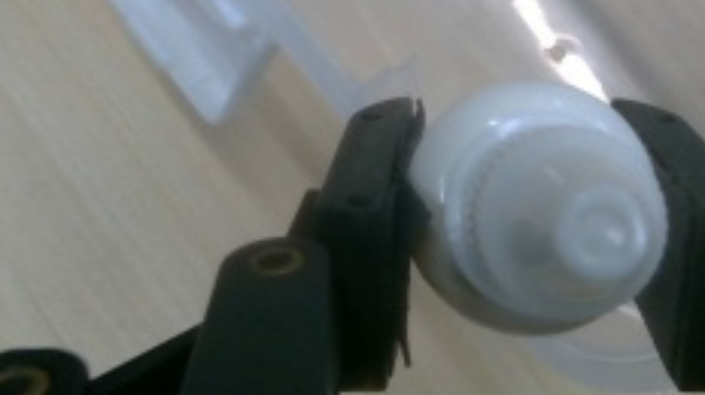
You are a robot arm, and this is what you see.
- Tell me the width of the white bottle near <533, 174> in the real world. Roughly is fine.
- 3 centimeters
